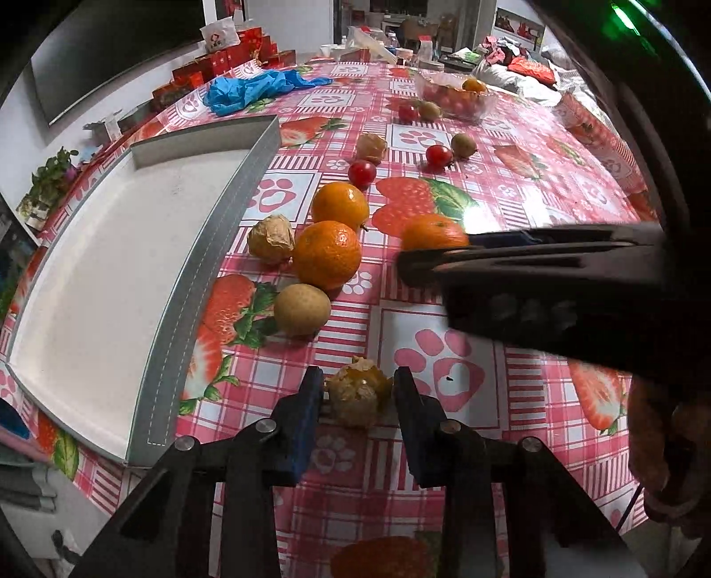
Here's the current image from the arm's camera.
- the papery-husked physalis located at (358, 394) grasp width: 2.7 cm
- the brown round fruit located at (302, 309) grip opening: 2.7 cm
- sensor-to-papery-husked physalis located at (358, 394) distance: 10.0 cm
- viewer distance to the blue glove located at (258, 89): 30.5 cm
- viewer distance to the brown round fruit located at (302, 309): 12.4 cm
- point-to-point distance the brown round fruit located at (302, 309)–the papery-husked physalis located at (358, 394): 4.7 cm
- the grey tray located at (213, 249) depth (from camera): 14.4 cm
